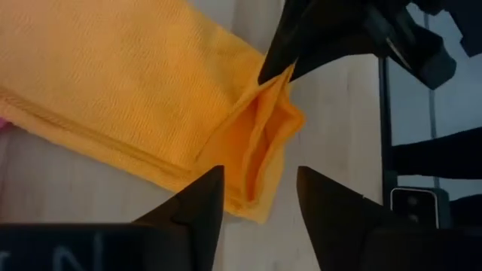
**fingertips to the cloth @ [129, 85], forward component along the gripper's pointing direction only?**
about 6.9 centimetres

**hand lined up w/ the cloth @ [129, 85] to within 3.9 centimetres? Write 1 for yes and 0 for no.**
0

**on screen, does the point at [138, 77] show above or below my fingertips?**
above

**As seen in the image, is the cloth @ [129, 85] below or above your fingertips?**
above

